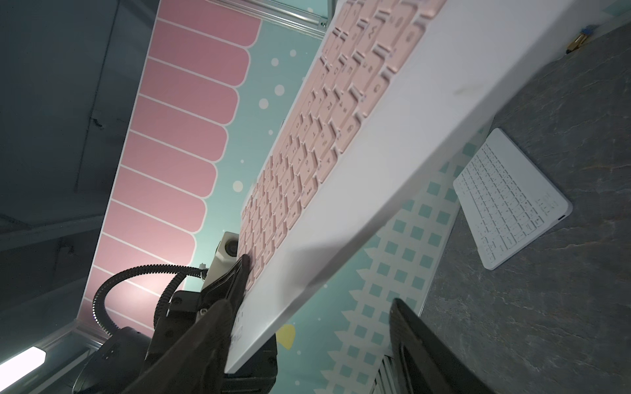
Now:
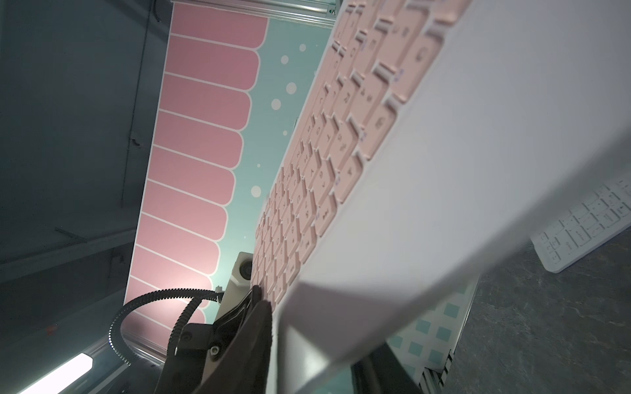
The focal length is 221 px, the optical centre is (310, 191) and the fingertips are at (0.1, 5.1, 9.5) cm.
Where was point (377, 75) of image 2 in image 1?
[376, 53]
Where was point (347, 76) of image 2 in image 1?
[348, 55]
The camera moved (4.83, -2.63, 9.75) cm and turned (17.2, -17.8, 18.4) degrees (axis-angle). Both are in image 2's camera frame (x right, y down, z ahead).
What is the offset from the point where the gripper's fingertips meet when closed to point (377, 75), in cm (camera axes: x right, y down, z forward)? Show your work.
Same point in image 1: (376, 53)
Lens distortion: small, but non-square pixels can throw off triangulation
Estimated depth ≈ 7.8 cm
Right of the camera ≈ 2.4 cm
Down from the camera ≈ -3.8 cm
From the fingertips = (right, down, depth) - fingertips = (2.4, -3.8, 7.8) - (0.1, 5.1, 9.5) = (2.3, -8.9, -1.7) cm
Would the fingertips close on that exact spot? no
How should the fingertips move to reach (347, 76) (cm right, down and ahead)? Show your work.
Same point in image 1: (348, 55)
Lens distortion: small, but non-square pixels can throw off triangulation
Estimated depth ≈ 10.5 cm
Right of the camera ≈ 1.8 cm
Down from the camera ≈ -5.1 cm
From the fingertips = (right, down, depth) - fingertips = (1.8, -5.1, 10.5) - (0.1, 5.1, 9.5) = (1.7, -10.2, 1.0) cm
Would the fingertips close on that exact spot? no
